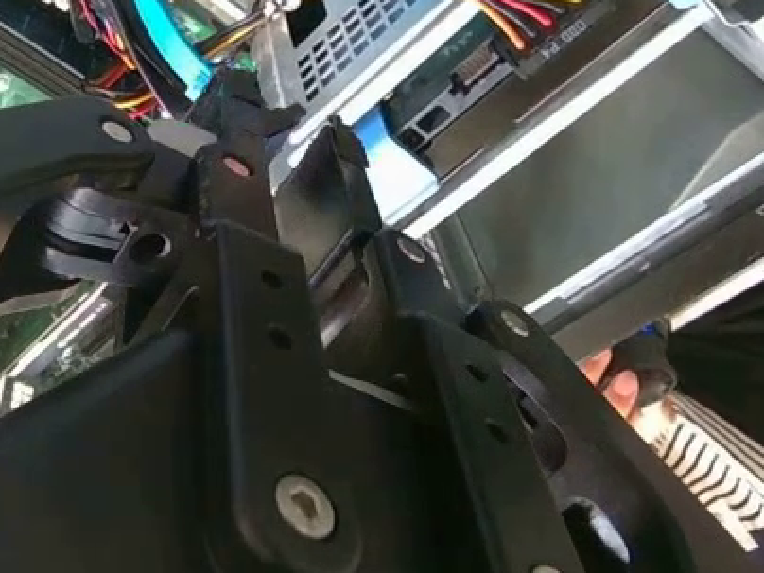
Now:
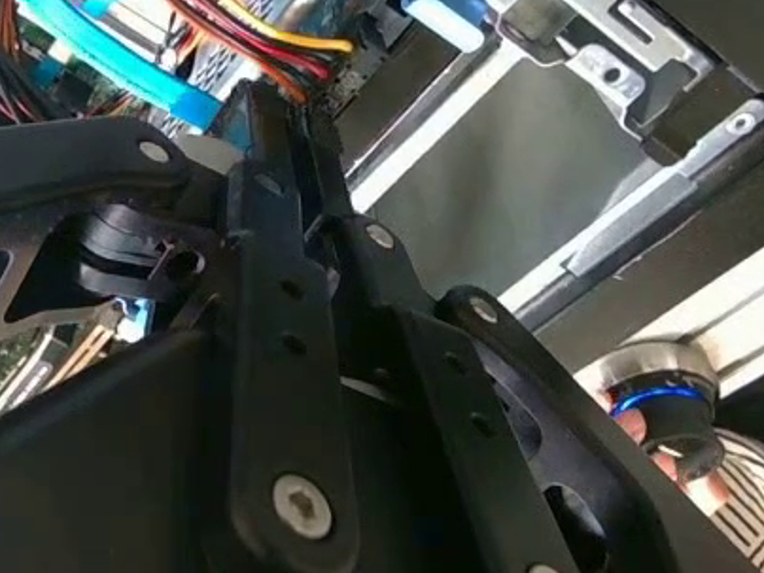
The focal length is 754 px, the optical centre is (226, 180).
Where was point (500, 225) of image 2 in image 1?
[590, 171]
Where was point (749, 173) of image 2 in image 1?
out of view
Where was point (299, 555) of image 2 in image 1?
on the gripper
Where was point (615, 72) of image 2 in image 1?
out of view
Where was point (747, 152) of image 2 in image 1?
out of view
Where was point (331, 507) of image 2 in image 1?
on the gripper
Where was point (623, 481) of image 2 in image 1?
on the gripper
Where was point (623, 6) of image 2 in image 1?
out of view
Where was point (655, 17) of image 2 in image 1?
out of view
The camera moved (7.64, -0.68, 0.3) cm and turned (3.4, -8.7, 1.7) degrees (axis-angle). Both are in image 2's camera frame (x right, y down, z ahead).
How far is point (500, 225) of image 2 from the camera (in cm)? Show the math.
In image 1: (590, 171)
Lens distortion: small
Corrected for the turn = (590, 171) rotated by (-3.4, 8.7, -1.7) degrees = (744, 203)
Disparity in x = 744 - 500 = 244 px
Pixels from centre = 744 - 226 = 518 px
Depth = (focal length * move right - pixels from centre * move ahead) / disparity = (754 * 7.64 - 518 * 0.3) / 244 = (5760.56 - 155.4) / 244 = 5605.16 / 244 = 23.0 cm
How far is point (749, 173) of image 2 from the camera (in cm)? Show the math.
In image 1: out of view, so can't triangulate
Estimated depth ~ 14.5 cm
